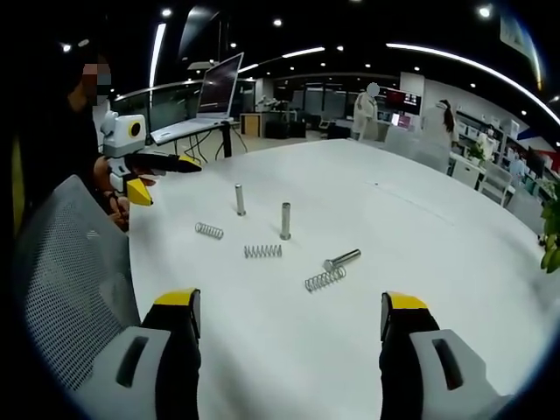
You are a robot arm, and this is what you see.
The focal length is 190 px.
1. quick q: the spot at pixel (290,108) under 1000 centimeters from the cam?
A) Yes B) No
A) Yes
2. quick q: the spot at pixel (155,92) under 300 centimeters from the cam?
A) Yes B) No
B) No
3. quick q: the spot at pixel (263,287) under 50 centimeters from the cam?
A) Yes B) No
A) Yes
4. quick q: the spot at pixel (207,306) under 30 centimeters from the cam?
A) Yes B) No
A) Yes
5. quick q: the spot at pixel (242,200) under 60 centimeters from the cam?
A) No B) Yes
B) Yes
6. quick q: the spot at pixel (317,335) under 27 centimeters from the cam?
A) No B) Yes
B) Yes
